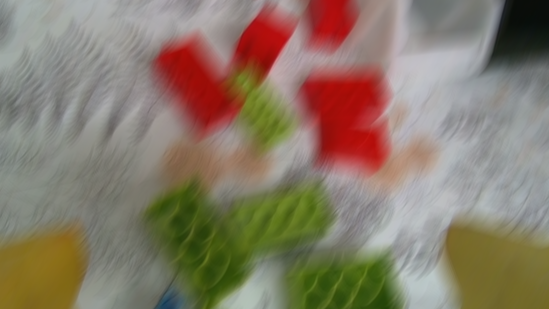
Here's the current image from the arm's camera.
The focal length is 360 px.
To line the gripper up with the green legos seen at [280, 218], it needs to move 0.5 inches right.
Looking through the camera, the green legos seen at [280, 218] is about 9.0 inches away.
